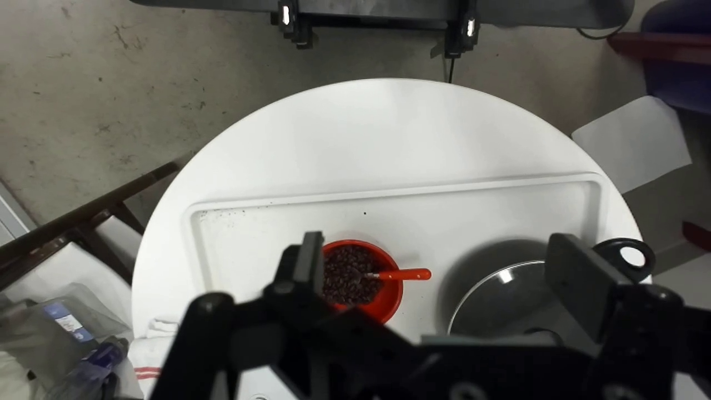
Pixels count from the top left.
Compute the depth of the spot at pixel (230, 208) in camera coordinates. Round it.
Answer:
66 centimetres
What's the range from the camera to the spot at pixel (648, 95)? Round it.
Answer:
134 centimetres
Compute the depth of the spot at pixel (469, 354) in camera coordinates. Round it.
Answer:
9 centimetres
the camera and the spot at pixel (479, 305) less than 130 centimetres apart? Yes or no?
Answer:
yes
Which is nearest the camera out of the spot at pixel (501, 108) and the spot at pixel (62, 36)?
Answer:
the spot at pixel (501, 108)
